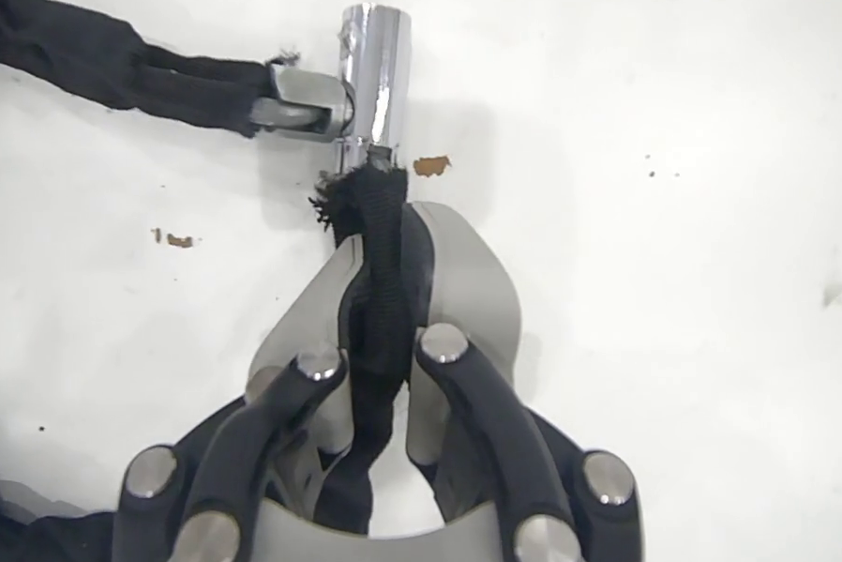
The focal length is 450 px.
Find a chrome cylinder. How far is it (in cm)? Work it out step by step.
Position in the image: (375, 35)
Opposite edges: (370, 161), (377, 4)
Apparent size = sqrt((377 - 370)**2 + (161 - 4)**2) = 157 px
Physical size ~ 3.9 cm
Depth = focal length * physical size / apparent size = 450 * 3.9 / 157 = 11.2 cm
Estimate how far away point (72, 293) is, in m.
0.14
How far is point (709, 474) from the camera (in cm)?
14.2
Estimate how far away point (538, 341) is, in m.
0.14
